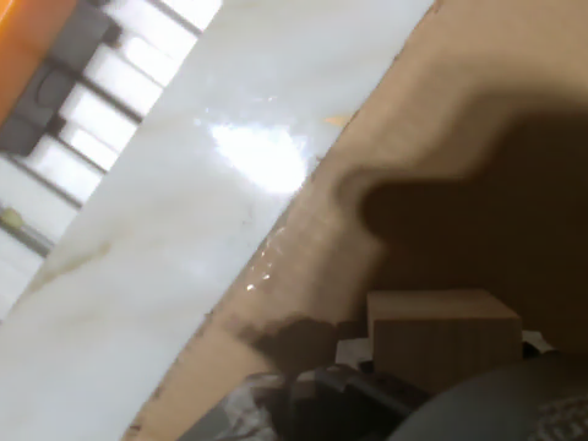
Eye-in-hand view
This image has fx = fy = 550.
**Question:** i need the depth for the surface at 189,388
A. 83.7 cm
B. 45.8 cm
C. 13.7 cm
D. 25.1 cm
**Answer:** D

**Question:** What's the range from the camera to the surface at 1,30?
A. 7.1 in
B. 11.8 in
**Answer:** A

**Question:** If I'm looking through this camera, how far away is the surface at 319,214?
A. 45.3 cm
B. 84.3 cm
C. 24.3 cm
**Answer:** C

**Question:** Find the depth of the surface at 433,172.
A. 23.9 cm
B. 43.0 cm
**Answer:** A

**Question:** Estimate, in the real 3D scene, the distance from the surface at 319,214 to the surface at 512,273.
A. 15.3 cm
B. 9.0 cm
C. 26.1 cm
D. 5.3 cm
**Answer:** B

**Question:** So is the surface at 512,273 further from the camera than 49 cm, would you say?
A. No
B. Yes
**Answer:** A

